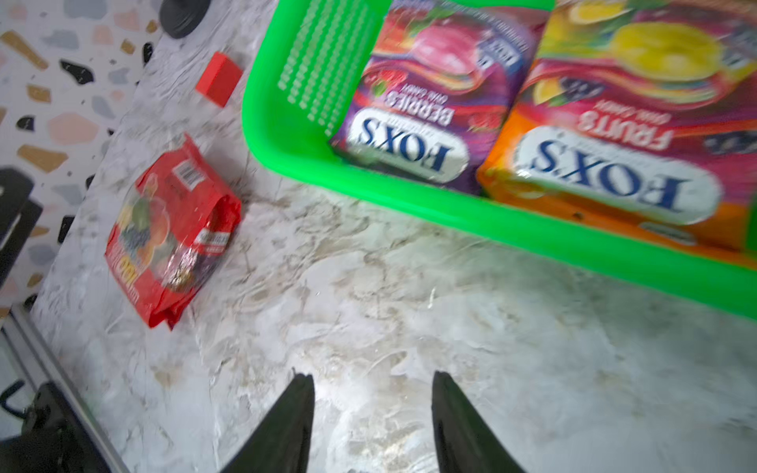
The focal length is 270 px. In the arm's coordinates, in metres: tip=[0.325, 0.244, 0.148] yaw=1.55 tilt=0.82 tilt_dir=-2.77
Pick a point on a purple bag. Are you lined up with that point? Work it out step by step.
Purple bag: at (426, 106)
Spot straight below the gripper: (436, 349)
Gap right in the image ≈ 0.011 m (measured in the arm's xy plane; from this camera angle, the point appears left of the landing spot)
Gap up in the image ≈ 0.164 m
Image right, in the arm's axes = (cos(yaw), sin(yaw)) = (cos(1.55), sin(1.55)) = (0.021, 1.000)
Image up, in the arm's axes = (-sin(yaw), cos(yaw)) = (-1.000, 0.021)
Move = gap right × image right + gap up × image up = 0.011 × (0.021, 1.000) + 0.164 × (-1.000, 0.021) = (-0.164, 0.014) m
Goal = tip + move = (0.325, 0.244) + (-0.164, 0.014) = (0.161, 0.258) m
Length of the move = √((-0.164)² + 0.014²) = 0.165 m
Lined up (within 0.02 m)? 0.165 ≥ 0.02, so no
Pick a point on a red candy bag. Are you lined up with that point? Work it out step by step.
Red candy bag: at (172, 229)
Spot straight below the gripper: (436, 349)
Gap right in the image ≈ -0.266 m
Gap up in the image ≈ 0.104 m
Image right, in the arm's axes = (cos(yaw), sin(yaw)) = (cos(1.55), sin(1.55)) = (0.021, 1.000)
Image up, in the arm's axes = (-sin(yaw), cos(yaw)) = (-1.000, 0.021)
Move = gap right × image right + gap up × image up = -0.266 × (0.021, 1.000) + 0.104 × (-1.000, 0.021) = (-0.110, -0.264) m
Goal = tip + move = (0.325, 0.244) + (-0.110, -0.264) = (0.215, -0.020) m
Length of the move = √((-0.110)² + (-0.264)²) = 0.286 m
Lined up (within 0.02 m)? 0.286 ≥ 0.02, so no
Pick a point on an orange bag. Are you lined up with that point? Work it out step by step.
Orange bag: at (630, 122)
Spot straight below the gripper: (436, 349)
Gap right in the image ≈ 0.127 m
Gap up in the image ≈ 0.127 m
Image right, in the arm's axes = (cos(yaw), sin(yaw)) = (cos(1.55), sin(1.55)) = (0.021, 1.000)
Image up, in the arm's axes = (-sin(yaw), cos(yaw)) = (-1.000, 0.021)
Move = gap right × image right + gap up × image up = 0.127 × (0.021, 1.000) + 0.127 × (-1.000, 0.021) = (-0.124, 0.130) m
Goal = tip + move = (0.325, 0.244) + (-0.124, 0.130) = (0.201, 0.374) m
Length of the move = √((-0.124)² + 0.130²) = 0.180 m
Lined up (within 0.02 m)? 0.180 ≥ 0.02, so no
